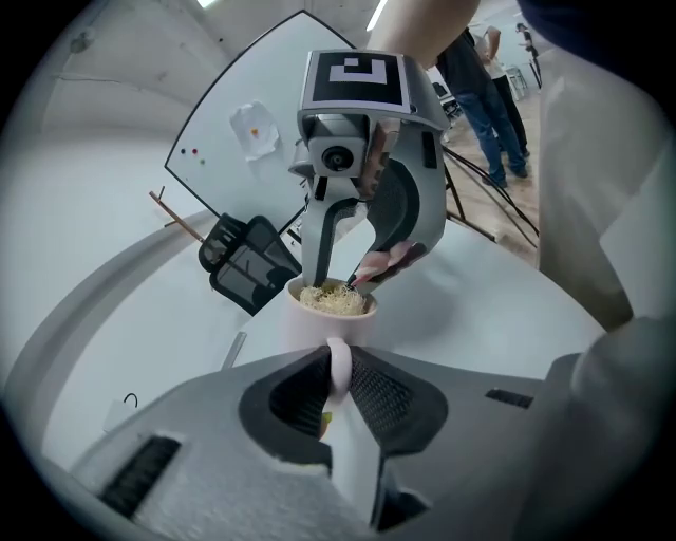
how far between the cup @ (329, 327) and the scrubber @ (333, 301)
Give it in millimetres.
They're about 24 millimeters apart.

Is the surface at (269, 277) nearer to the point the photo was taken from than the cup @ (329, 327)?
No

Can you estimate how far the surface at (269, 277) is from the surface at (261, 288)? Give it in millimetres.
It comes to 88 millimeters.

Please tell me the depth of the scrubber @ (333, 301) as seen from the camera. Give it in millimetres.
Its depth is about 119 millimeters.

